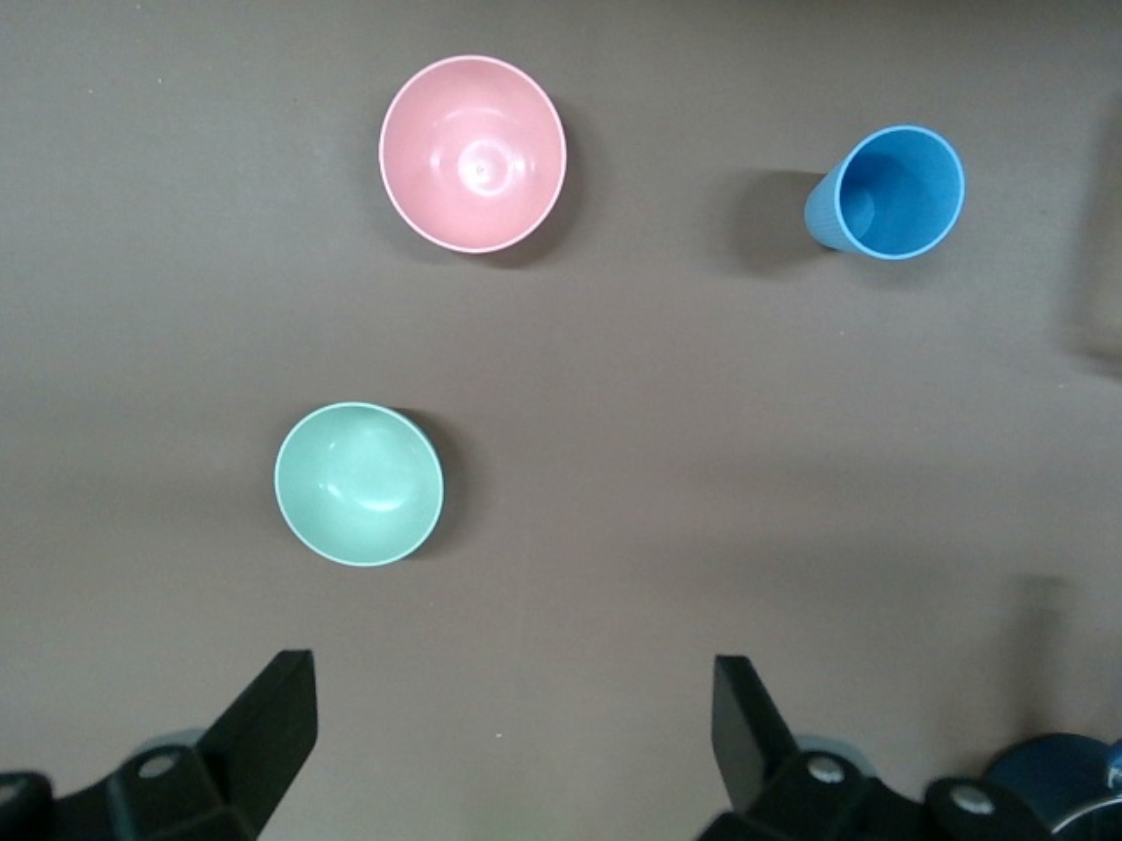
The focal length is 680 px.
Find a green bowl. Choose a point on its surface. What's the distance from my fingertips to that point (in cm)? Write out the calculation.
Where the fingertips would meet: pixel (520, 670), depth ≈ 16.4 cm
Green bowl: pixel (360, 482), depth ≈ 58.7 cm
Forward = object depth − fingertip depth = 58.7 − 16.4 = 42.3 cm
Right of the fingertips ≈ -16.7 cm
Down from the fingertips ≈ -0.8 cm
Total distance = √(forward² + right² + down²) = √(42.3² + (-16.7)² + (-0.8)²) = 45.5 cm
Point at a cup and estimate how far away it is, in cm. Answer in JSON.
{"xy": [889, 202], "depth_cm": 50.9}
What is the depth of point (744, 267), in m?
0.547
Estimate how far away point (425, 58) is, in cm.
52.4
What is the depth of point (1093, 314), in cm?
54.5
